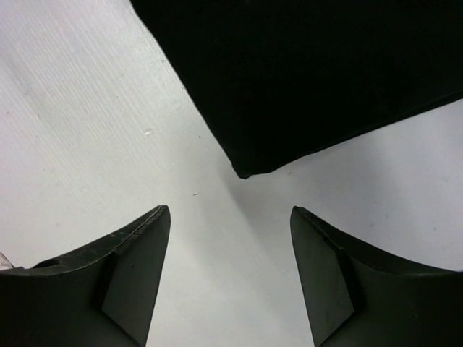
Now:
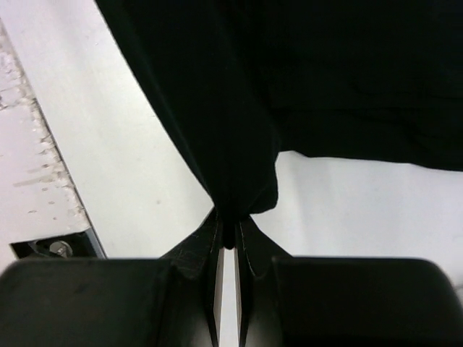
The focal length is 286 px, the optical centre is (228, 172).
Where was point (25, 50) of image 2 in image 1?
out of view
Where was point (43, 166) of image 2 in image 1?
out of view
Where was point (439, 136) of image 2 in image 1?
out of view
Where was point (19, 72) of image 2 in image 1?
out of view
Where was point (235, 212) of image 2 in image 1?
moved
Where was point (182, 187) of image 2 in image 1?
hidden
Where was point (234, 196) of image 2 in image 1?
moved
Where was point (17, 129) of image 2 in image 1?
out of view
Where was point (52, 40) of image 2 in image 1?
out of view
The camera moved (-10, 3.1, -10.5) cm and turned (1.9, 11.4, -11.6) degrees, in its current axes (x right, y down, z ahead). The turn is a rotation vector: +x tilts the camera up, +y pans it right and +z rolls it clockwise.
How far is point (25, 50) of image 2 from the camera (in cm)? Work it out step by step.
Match in image 1: out of view, so can't triangulate
Depth by eye ≈ 28.5 cm
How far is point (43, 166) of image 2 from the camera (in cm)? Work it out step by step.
Match in image 1: out of view, so can't triangulate
Depth by eye ≈ 32.6 cm
